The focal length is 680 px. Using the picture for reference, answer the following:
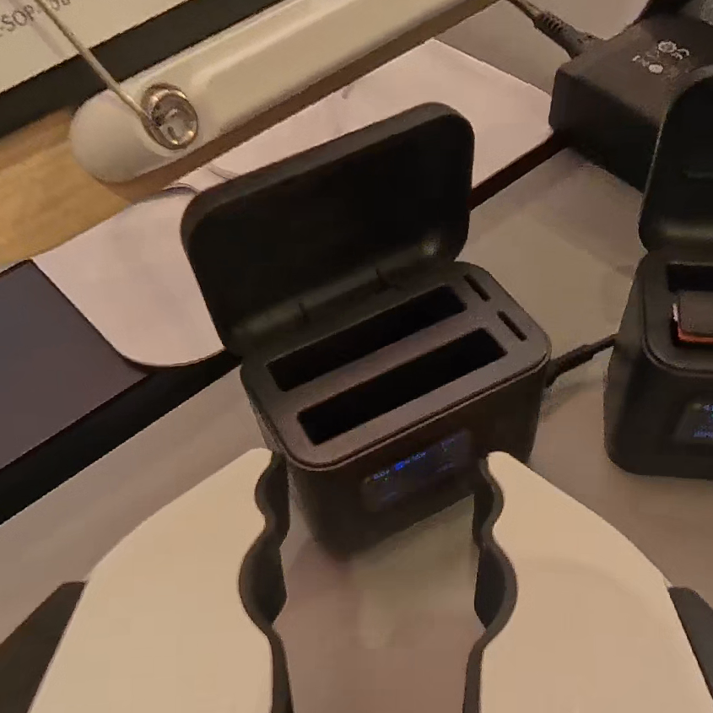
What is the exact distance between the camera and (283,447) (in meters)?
0.158

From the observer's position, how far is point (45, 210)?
16.2cm

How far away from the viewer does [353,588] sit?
18.9 centimetres

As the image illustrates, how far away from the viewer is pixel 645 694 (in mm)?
68

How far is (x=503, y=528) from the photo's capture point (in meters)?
0.099

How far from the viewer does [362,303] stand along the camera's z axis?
0.187m

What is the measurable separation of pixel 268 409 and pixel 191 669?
0.305 ft

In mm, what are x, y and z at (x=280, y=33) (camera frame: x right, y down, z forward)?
(-15, -63, 161)

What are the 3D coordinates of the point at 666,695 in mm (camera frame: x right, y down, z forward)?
(35, 38, 68)

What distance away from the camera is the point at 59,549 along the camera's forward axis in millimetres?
209

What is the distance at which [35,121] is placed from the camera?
0.508 ft

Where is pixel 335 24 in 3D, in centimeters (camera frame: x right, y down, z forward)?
(-0.4, -6.8, 16.8)

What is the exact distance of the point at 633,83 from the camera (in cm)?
29.0
